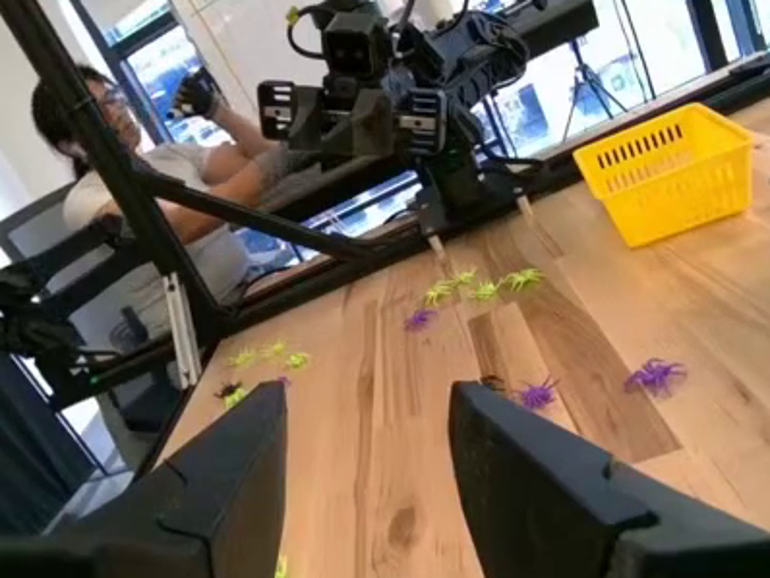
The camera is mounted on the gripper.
end effector lateral offset to the purple spider at (660,374)	Right by 8 inches.
the purple spider at (660,374) forward separation from the fingertips along the approach axis	9 inches.
